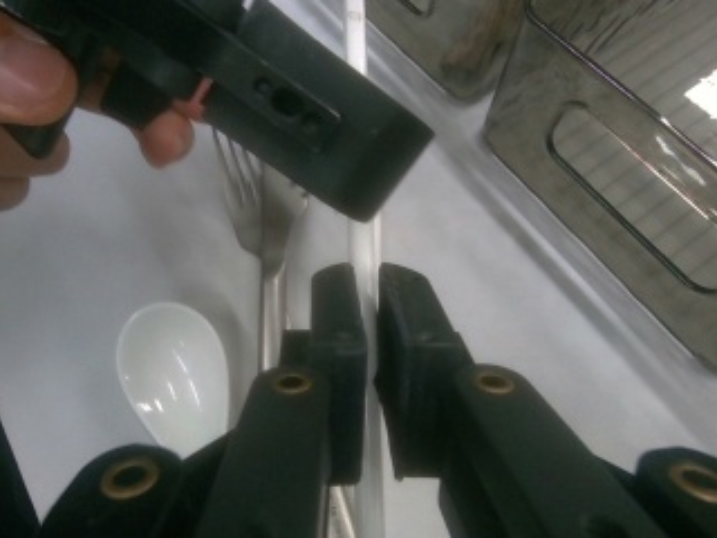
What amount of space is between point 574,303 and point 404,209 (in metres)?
0.09

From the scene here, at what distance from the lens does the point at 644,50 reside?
0.26m

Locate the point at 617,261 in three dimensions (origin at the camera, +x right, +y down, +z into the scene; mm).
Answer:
(107, -3, 211)

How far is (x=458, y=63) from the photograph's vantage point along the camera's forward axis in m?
0.23

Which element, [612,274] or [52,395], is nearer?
[52,395]

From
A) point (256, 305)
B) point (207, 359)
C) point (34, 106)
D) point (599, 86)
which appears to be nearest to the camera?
point (34, 106)

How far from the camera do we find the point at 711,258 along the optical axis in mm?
172

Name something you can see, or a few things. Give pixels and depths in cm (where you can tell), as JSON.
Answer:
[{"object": "fork", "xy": [267, 225], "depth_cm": 21.2}, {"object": "white chopstick", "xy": [364, 232]}]

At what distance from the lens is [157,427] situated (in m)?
0.18

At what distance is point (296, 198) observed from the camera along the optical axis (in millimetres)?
215

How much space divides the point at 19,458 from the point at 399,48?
0.870ft

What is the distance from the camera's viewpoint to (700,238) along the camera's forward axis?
0.17 metres

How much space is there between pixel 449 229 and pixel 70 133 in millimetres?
201

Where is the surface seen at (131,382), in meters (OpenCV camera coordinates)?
(-0.090, 0.045, 0.187)

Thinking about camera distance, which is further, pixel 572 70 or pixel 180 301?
pixel 180 301

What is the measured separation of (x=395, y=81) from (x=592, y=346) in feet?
0.52

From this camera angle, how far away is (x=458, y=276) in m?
0.22

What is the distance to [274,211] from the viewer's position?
21.4 centimetres
